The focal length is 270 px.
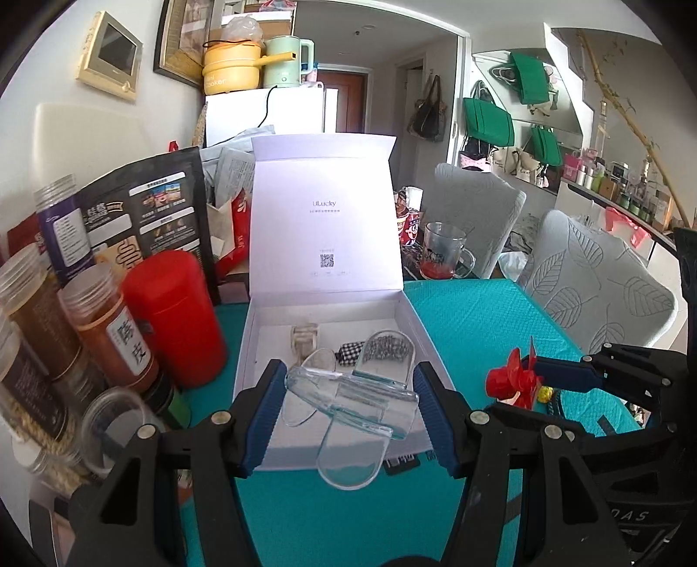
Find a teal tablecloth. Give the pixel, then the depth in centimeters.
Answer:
[479, 318], 41.7 centimeters

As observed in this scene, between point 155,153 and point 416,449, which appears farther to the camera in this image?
point 155,153

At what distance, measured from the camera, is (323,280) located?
0.368 metres

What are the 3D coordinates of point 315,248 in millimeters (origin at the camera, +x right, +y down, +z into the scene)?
(-44, -65, 371)

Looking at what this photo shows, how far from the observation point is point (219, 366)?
302mm

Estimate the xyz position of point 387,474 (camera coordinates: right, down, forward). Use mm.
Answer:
(40, 177, 218)

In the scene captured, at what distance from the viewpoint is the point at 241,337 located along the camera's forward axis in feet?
1.190

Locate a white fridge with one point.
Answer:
(279, 114)

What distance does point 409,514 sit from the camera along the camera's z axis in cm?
18.1

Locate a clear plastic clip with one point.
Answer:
(348, 401)

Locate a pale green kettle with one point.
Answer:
[285, 60]

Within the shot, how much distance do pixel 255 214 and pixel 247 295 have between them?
0.441 ft

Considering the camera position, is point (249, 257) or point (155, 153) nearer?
point (249, 257)

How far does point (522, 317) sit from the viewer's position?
415 mm

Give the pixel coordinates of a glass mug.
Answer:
(442, 253)

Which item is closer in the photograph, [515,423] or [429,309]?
[515,423]

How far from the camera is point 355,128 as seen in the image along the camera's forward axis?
334.5 centimetres

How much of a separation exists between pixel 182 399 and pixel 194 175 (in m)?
0.293

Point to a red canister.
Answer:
(174, 314)

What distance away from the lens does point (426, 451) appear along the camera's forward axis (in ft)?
0.785

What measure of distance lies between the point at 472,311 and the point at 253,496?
42.3cm

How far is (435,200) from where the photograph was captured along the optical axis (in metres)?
0.972

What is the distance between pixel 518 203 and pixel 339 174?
0.587m
